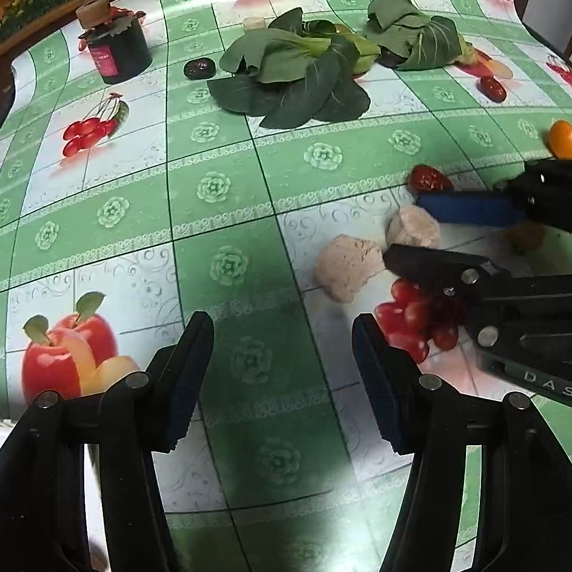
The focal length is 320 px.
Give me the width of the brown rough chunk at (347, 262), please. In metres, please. 0.031 meters.
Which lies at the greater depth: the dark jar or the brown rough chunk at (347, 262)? The dark jar.
